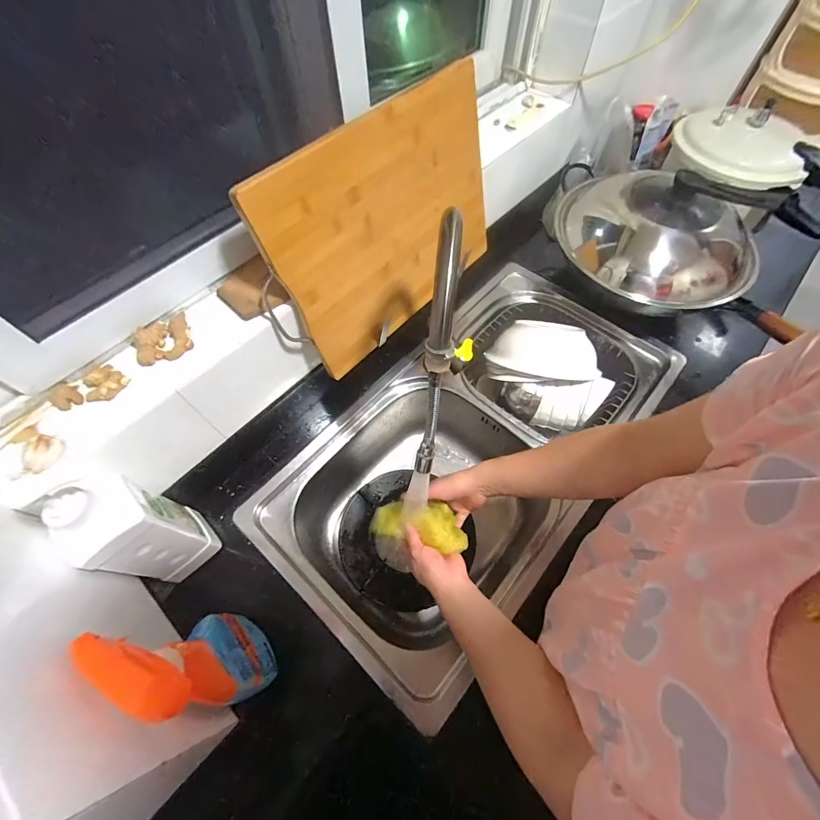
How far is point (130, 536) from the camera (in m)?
0.42
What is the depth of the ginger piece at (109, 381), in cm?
43.9
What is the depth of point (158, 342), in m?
0.46
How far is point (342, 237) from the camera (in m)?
0.55
